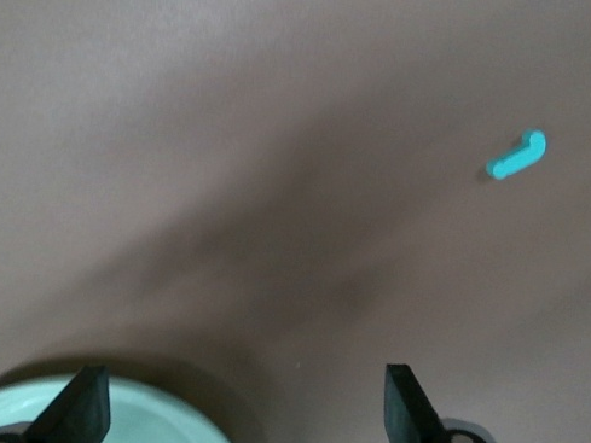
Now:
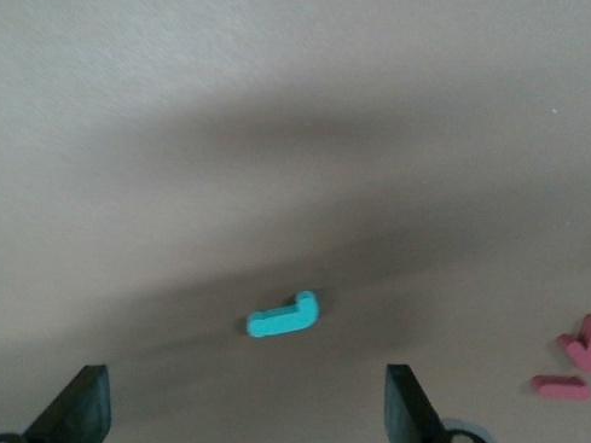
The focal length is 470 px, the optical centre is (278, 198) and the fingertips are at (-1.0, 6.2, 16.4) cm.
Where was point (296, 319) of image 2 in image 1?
[529, 154]
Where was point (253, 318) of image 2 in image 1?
[491, 164]
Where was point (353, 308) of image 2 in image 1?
[571, 132]
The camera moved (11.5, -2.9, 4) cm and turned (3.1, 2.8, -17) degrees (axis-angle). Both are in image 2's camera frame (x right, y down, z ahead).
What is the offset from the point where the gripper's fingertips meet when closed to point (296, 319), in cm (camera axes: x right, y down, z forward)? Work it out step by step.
In image 1: (529, 154)
Lens distortion: small
Corrected for the turn = (529, 154) rotated by (-3.1, -2.8, 17) degrees = (499, 250)
Disparity in x = 499 − 296 = 203 px
Pixels from centre = 499 − 278 = 221 px
Depth = (focal length × move right − pixels from centre × move ahead) / disparity = (470 × 11.5 − 221 × 4) / 203 = (5405 − 884) / 203 = 4521 / 203 = 22.3 cm
Right of the camera = (x − centre x) × depth / focal length = (296 − 278) × 22.3 / 470 = 0.9 cm
Down from the camera = (y − centre y) × depth / focal length = (319 − 198) × 22.3 / 470 = 5.7 cm
Offset = (right, down, depth) − fingertips = (0.9, 5.7, 22.3) − (-1.0, 6.2, 16.4) = (1.9, -0.5, 5.9) cm
Would closing now pinch that exact spot? no
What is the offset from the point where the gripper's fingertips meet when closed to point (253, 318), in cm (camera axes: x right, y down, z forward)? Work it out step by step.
In image 1: (491, 164)
Lens distortion: small
Corrected for the turn = (491, 164) rotated by (-3.1, -2.8, 17) degrees = (461, 249)
Disparity in x = 461 − 253 = 208 px
Pixels from centre = 461 − 278 = 183 px
Depth = (focal length × move right − pixels from centre × move ahead) / disparity = (470 × 11.5 − 183 × 4) / 208 = (5405 − 732) / 208 = 4673 / 208 = 22.5 cm
Right of the camera = (x − centre x) × depth / focal length = (253 − 278) × 22.5 / 470 = -1.2 cm
Down from the camera = (y − centre y) × depth / focal length = (318 − 198) × 22.5 / 470 = 5.7 cm
Offset = (right, down, depth) − fingertips = (-1.2, 5.7, 22.5) − (-1.0, 6.2, 16.4) = (-0.2, -0.5, 6.1) cm
Would closing now pinch that exact spot? no
